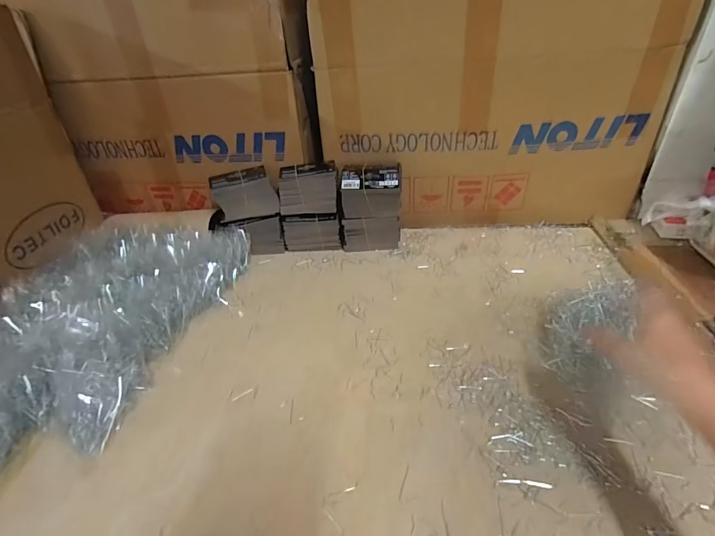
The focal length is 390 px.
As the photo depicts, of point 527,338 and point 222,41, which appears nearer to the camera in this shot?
point 527,338

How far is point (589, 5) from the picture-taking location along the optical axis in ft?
1.822

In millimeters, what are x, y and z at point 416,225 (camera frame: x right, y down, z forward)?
(119, -86, 795)

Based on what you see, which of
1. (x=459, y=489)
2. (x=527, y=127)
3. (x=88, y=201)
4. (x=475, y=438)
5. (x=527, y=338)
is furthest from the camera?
(x=88, y=201)

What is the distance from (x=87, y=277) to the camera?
60.8cm

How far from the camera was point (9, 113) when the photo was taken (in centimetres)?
59.2

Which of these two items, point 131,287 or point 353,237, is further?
point 353,237

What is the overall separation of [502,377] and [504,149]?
0.409 m

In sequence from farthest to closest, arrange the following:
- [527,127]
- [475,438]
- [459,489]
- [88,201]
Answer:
1. [88,201]
2. [527,127]
3. [475,438]
4. [459,489]

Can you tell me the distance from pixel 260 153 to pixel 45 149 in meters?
0.349

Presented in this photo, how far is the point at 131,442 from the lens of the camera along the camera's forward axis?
16.70 inches

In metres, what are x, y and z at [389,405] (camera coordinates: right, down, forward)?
(0.036, 0.158, 0.448)

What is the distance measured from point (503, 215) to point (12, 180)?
0.851 metres

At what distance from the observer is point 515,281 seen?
2.055ft

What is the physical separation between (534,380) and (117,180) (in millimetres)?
841

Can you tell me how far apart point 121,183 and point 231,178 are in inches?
11.65

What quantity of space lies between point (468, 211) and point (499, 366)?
1.209 ft

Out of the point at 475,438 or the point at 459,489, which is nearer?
the point at 459,489

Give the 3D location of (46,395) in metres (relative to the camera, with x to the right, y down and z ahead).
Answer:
(-0.365, 0.149, 0.459)

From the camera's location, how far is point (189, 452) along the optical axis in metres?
0.415

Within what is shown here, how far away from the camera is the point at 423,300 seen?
1.960 feet

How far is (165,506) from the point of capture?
1.220 ft

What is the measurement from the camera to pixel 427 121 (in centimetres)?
66.5
